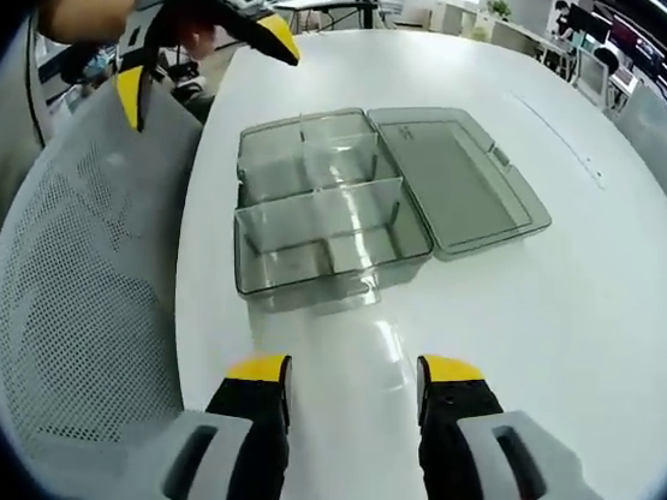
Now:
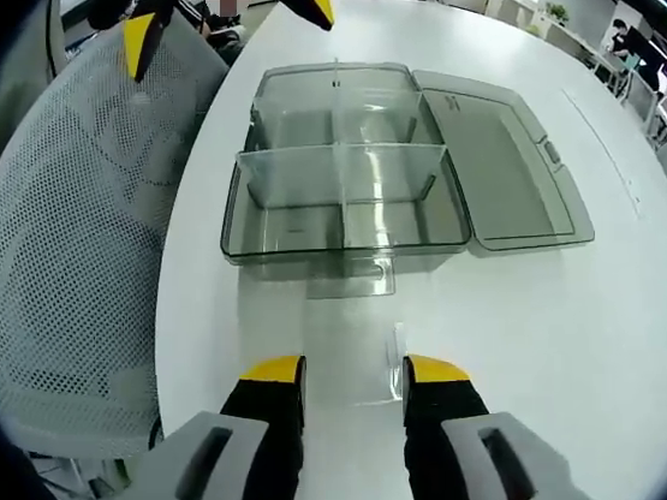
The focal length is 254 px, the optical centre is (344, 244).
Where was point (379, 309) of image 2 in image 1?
[371, 319]
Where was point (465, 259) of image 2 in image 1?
[436, 264]
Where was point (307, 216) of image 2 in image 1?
[299, 254]
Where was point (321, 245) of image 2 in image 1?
[315, 274]
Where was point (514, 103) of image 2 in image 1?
[462, 120]
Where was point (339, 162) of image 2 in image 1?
[320, 207]
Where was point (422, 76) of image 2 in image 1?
[376, 114]
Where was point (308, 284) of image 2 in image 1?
[308, 308]
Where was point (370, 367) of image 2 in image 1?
[374, 368]
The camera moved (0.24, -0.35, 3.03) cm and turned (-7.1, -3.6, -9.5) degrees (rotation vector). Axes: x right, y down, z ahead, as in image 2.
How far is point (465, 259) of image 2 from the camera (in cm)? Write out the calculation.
Same point in image 1: (436, 264)
Lens distortion: too large to triangulate
Estimated depth ≈ 15.3 cm
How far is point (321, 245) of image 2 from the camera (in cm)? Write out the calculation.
Same point in image 1: (315, 274)
Lens distortion: small
With the camera's turn undone = (315, 274) rotated by (7.1, 3.6, 9.5) degrees = (329, 239)
Disparity in x = 329 − 321 = 8 px, too small to triangulate
Estimated depth ≈ 15.6 cm
